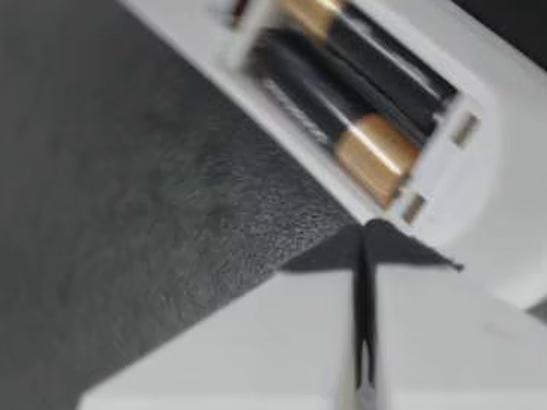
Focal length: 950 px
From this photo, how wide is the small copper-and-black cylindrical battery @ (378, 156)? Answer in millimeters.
13 mm.
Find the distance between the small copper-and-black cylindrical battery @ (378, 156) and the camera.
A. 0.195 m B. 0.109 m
A.
